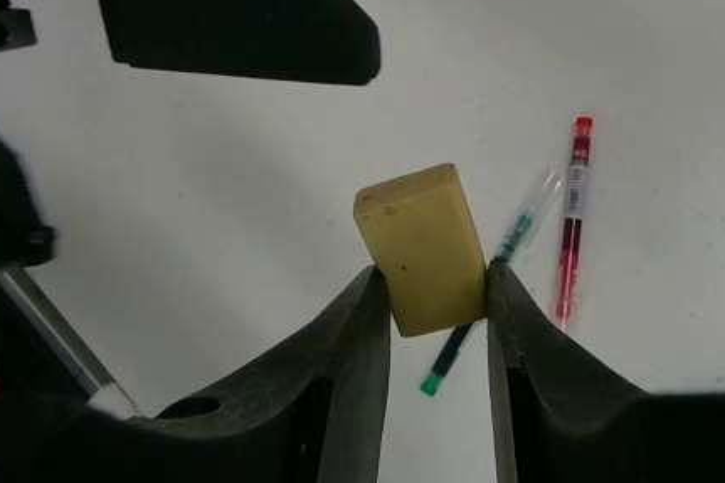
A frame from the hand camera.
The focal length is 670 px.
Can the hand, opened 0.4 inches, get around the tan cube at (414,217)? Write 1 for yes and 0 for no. 0
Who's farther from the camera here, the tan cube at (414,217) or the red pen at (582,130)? the red pen
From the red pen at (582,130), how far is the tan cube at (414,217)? about 0.253 meters
